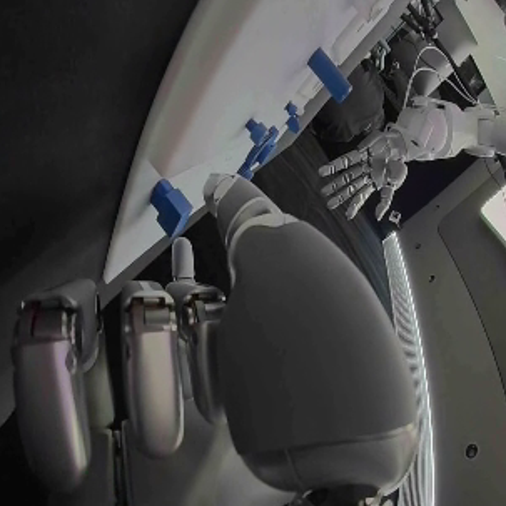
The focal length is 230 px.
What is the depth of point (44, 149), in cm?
5.6
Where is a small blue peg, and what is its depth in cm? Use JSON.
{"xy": [169, 206], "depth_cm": 13.5}
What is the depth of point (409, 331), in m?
1.68
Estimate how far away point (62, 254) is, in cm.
10.3
